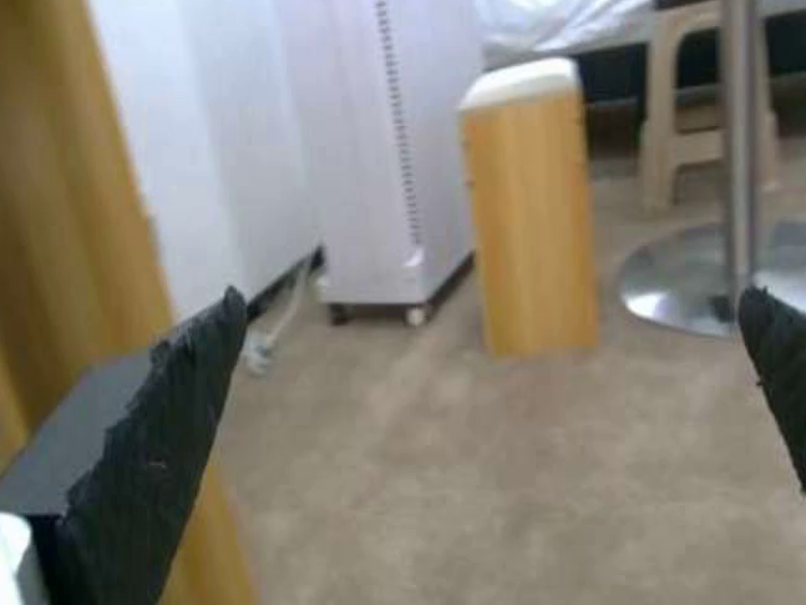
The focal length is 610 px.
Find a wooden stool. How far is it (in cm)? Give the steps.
Location: (522, 111)
Edges: (473, 214), (588, 201)
Apparent size = √((588 − 473)² + (214 − 201)²) = 116 px
Real size ≈ 21.9 cm
Depth = focal length × real size / apparent size = 610 × 21.9 / 116 = 115.2 cm
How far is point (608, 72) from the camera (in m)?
2.18
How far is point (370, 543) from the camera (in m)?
0.89
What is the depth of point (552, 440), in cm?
98.6
